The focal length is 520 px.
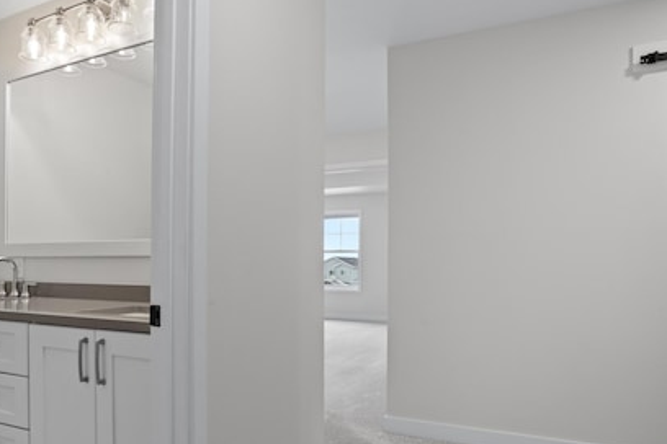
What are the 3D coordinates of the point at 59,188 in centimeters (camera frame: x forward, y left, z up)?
(256, 140, 17)

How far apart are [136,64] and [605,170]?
2.37m

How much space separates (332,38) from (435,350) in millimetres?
1957

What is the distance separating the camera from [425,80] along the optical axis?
3.23m

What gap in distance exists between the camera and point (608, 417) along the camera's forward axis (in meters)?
2.69

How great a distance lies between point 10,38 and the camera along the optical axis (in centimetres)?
271

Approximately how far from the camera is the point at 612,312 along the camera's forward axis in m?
2.74

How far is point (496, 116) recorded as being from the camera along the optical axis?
3048 millimetres

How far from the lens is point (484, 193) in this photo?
3045mm

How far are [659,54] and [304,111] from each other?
1.86 metres

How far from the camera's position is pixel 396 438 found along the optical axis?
9.84 feet

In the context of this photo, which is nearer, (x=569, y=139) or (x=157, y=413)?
(x=157, y=413)

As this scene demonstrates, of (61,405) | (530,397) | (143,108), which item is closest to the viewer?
(61,405)

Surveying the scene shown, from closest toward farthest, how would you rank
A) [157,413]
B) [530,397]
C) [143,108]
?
[157,413]
[143,108]
[530,397]

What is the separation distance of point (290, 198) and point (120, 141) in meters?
1.14

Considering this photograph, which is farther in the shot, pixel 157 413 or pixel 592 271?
pixel 592 271

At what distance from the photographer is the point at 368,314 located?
28.8 feet

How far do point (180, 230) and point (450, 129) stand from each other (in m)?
2.22

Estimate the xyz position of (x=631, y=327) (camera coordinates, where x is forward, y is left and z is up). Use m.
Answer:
(2.70, -1.48, -0.54)

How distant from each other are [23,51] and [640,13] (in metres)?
3.09

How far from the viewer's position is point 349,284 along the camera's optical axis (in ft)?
30.0

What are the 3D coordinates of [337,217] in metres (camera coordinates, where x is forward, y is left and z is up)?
(9.25, -0.05, 0.05)

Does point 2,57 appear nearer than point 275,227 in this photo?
No
